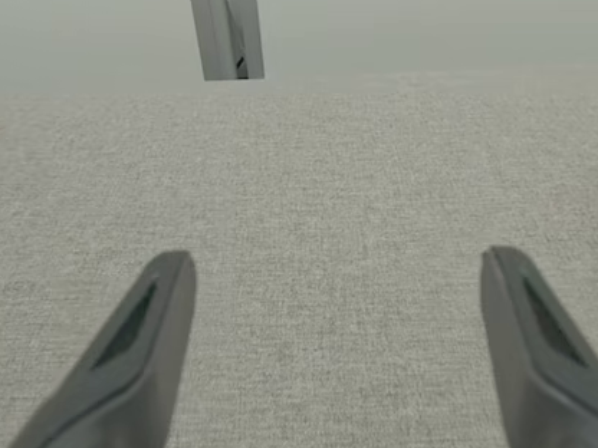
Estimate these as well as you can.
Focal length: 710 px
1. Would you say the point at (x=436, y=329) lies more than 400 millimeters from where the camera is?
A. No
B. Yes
A
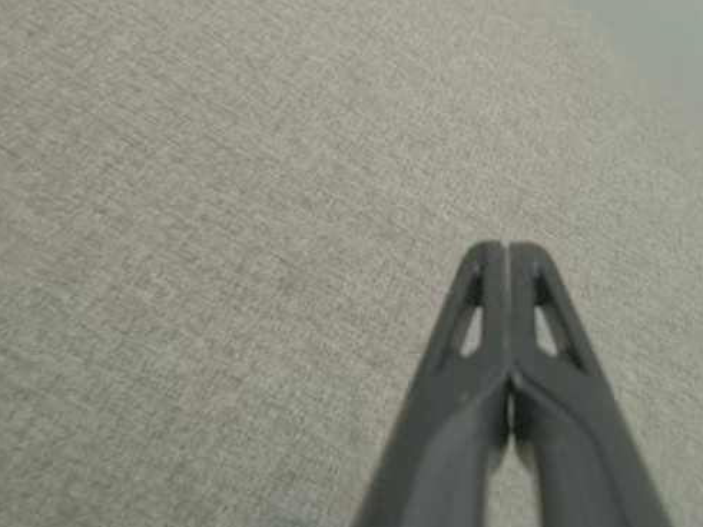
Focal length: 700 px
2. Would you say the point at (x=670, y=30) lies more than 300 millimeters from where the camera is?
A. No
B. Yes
B
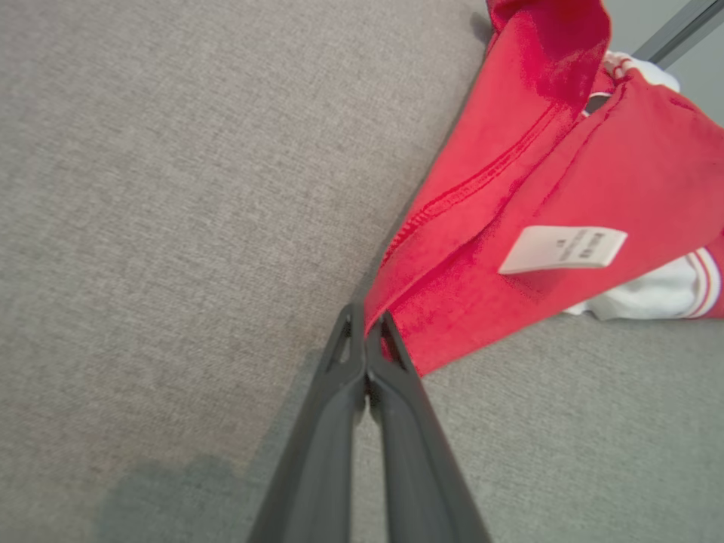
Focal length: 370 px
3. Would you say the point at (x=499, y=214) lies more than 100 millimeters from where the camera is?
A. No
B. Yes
B
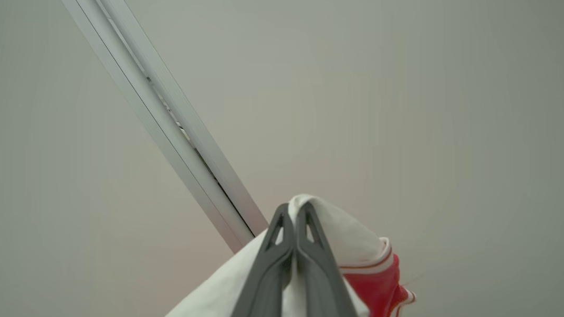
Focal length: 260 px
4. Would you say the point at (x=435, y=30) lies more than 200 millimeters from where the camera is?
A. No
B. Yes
B
